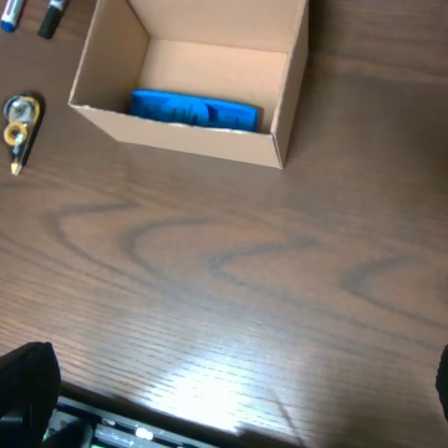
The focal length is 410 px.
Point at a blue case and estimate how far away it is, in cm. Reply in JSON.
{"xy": [163, 106], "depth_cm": 42.4}
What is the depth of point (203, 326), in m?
0.408
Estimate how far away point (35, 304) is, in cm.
44.0
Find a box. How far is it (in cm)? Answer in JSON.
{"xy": [213, 49], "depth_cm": 45.5}
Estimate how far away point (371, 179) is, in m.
0.405
